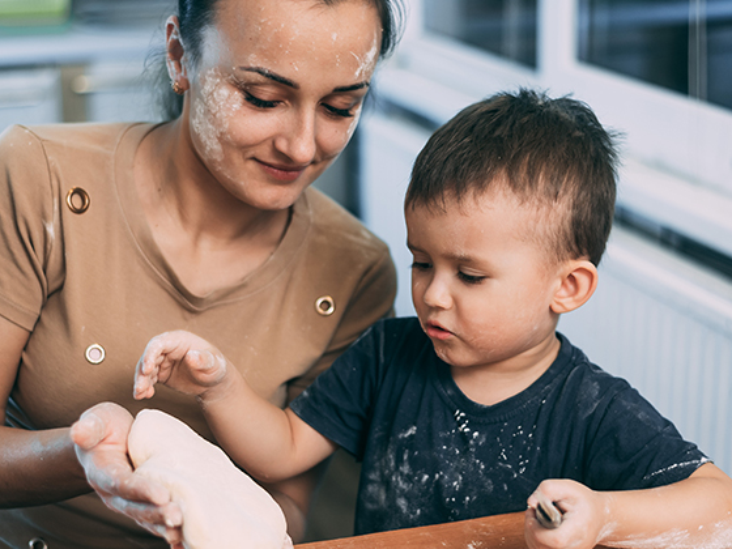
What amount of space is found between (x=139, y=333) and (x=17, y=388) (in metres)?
0.18

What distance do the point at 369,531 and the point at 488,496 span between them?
0.55ft

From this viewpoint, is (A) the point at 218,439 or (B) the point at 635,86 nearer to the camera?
(A) the point at 218,439

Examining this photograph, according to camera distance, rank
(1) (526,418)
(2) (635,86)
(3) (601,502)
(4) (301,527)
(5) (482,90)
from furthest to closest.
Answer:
(5) (482,90), (2) (635,86), (4) (301,527), (1) (526,418), (3) (601,502)

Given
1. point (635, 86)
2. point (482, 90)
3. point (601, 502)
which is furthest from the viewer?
point (482, 90)

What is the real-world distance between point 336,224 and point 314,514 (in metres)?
1.27

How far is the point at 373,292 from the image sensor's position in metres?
1.35

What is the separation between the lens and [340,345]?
1.35m

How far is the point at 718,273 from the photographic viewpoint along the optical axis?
1.70 meters

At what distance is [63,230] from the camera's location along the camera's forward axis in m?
1.19

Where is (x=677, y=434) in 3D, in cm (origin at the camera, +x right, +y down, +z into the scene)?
(33, 17, 100)

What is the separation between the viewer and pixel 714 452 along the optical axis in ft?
5.34

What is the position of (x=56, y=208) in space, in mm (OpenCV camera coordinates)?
(-382, -82, 1194)

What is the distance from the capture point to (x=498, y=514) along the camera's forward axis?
1.06 metres

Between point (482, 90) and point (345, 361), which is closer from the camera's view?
point (345, 361)

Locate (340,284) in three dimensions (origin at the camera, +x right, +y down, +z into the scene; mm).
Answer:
(-35, 13, 1320)

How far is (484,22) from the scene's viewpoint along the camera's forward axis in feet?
9.36

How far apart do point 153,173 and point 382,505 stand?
52 centimetres

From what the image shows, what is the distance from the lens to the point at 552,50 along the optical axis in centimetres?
240

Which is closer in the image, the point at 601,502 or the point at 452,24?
the point at 601,502

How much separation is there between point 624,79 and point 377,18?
4.00ft

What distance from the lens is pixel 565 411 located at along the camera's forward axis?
105 cm

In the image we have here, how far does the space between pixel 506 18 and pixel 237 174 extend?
5.75 feet
